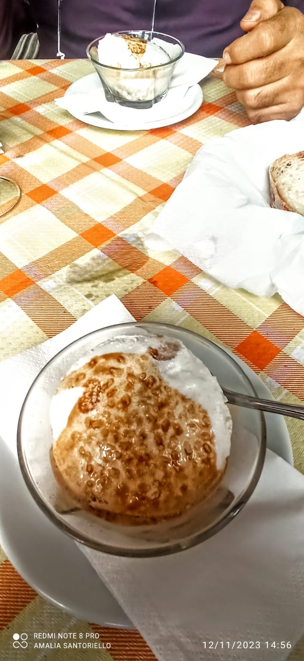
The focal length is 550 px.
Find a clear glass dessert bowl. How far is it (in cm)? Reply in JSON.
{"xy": [163, 528], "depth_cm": 26.2}
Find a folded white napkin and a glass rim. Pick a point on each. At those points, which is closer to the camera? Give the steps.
Folded white napkin: at (132, 115), depth ≈ 61.5 cm
Glass rim: at (155, 549), depth ≈ 24.3 cm
Depths: 24.3 < 61.5
Answer: glass rim
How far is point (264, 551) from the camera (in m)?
0.258
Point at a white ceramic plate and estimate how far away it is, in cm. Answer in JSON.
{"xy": [103, 122], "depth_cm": 61.7}
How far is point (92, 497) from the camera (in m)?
0.273
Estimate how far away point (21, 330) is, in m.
0.387
